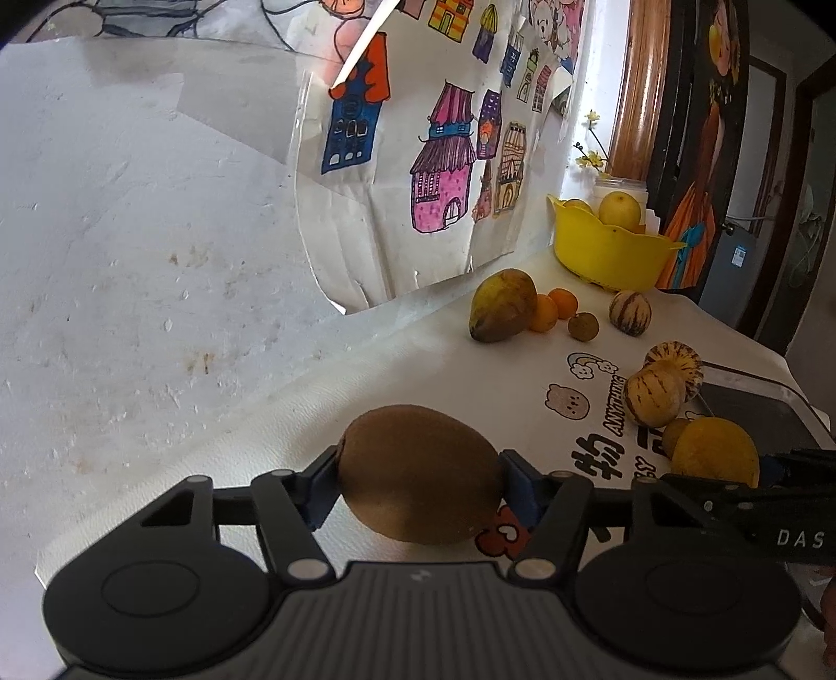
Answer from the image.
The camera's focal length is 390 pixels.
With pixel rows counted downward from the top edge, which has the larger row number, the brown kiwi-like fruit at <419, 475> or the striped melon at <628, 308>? The brown kiwi-like fruit.
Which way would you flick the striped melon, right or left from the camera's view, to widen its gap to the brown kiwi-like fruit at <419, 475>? Right.
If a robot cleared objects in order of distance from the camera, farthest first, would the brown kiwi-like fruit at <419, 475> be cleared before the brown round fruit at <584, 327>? No.
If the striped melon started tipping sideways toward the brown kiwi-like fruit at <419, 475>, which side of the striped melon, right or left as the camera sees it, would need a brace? Left.
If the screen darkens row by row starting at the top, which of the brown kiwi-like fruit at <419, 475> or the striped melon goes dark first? The striped melon.
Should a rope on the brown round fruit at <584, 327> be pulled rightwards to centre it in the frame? No.
